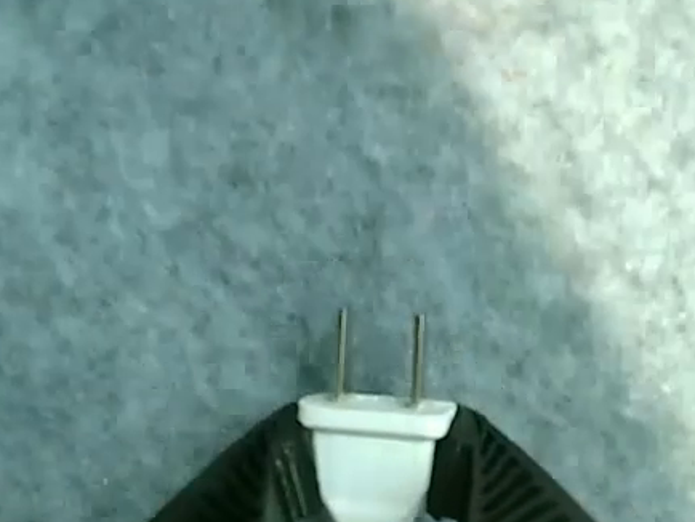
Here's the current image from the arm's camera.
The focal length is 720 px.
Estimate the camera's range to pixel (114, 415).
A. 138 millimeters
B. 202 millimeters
A. 138 millimeters
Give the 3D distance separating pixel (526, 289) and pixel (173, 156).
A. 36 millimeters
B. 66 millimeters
B. 66 millimeters
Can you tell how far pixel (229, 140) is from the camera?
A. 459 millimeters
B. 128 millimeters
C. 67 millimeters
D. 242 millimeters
B. 128 millimeters
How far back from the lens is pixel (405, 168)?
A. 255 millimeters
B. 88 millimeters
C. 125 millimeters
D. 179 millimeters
C. 125 millimeters
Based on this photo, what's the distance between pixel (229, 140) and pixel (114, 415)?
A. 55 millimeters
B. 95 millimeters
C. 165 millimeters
A. 55 millimeters
